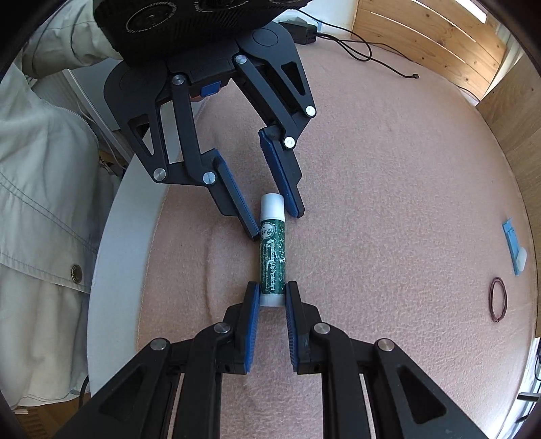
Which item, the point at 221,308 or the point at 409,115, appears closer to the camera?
the point at 221,308

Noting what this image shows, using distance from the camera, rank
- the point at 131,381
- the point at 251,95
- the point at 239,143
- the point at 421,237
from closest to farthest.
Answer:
the point at 131,381
the point at 251,95
the point at 421,237
the point at 239,143

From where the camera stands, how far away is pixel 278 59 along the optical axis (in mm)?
96

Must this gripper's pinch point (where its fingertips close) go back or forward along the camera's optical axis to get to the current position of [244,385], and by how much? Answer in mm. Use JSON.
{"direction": "back", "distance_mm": 24}

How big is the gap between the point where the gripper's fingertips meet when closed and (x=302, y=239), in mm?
39

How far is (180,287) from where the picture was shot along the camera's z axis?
0.127 metres

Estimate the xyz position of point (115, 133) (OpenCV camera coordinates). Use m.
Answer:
(-0.722, -0.466, 0.684)

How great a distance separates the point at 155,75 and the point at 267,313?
0.157 metres

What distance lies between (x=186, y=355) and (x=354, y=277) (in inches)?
4.34

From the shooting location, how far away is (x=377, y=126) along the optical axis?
17.9cm

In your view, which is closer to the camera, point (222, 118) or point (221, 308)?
point (221, 308)

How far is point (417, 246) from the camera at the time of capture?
0.136 meters

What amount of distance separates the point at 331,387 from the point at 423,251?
0.140 meters

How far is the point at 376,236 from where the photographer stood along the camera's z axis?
13.9 cm

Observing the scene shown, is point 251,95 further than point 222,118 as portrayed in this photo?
No

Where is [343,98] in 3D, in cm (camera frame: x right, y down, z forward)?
(8.3, -15.8, 19.5)

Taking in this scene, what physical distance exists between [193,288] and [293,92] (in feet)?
0.464

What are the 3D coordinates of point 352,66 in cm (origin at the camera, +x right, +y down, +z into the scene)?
(12.9, -26.5, 23.2)

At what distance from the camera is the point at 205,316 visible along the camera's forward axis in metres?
0.121

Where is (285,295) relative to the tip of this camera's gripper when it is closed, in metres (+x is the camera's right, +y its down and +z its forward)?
(0.007, 0.000, -0.012)

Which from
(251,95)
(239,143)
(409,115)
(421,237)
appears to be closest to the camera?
(251,95)

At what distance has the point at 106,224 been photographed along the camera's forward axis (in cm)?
14.4

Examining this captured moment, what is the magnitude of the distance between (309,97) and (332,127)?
0.234 ft

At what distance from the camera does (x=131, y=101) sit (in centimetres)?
7.6

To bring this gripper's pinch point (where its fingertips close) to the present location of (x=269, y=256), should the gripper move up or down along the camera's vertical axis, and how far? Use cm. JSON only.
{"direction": "up", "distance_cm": 2.3}

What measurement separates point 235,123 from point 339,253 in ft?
0.486

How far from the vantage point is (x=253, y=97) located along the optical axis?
0.110m
